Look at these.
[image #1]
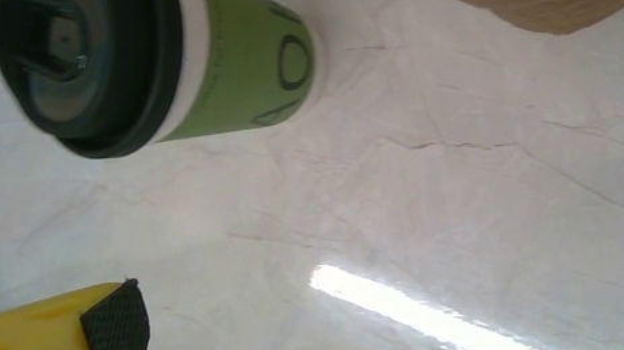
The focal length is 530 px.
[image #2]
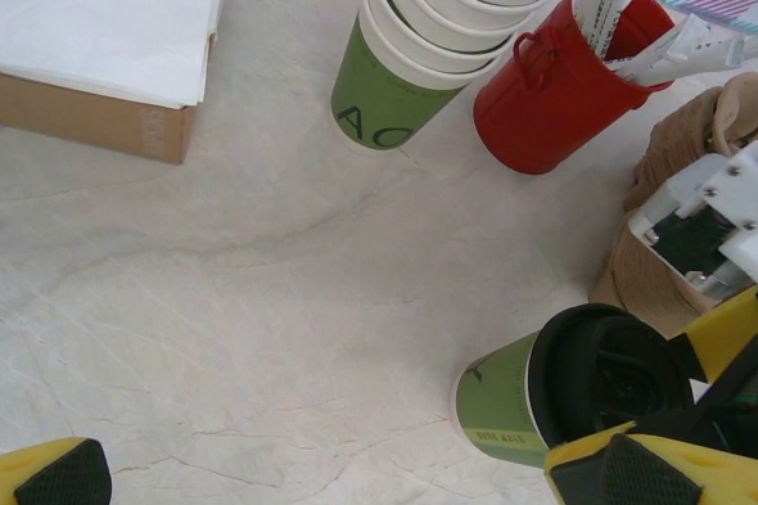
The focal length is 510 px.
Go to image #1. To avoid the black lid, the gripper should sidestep right.
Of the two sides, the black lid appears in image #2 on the right.
